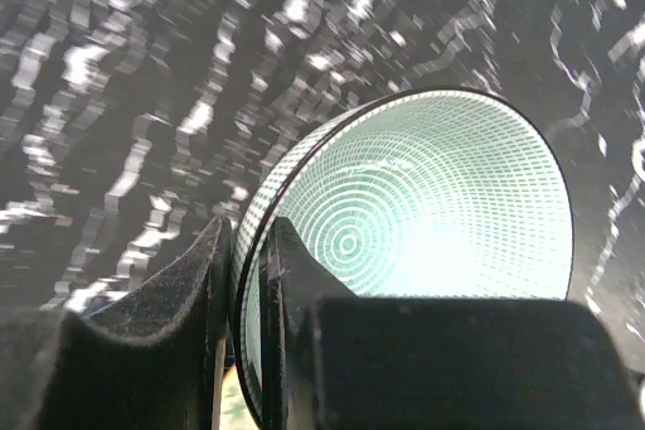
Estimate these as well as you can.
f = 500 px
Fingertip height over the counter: 18.1 cm
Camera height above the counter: 32.2 cm
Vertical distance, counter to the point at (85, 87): 0.0 cm
